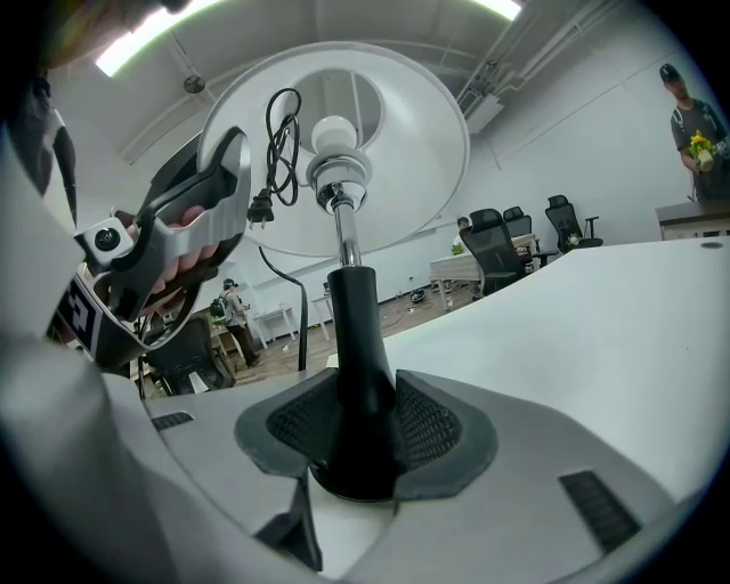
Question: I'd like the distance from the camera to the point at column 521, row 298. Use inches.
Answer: Around 12.0 in.

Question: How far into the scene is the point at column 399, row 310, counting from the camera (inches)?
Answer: The point at column 399, row 310 sits about 129.0 in away.

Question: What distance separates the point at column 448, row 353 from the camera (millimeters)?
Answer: Looks like 245 mm.

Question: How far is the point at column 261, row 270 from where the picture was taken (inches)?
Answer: That's 150.5 in.

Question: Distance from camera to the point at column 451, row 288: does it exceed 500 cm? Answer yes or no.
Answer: No

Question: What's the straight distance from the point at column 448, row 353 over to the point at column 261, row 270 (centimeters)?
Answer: 451.8 cm or so.

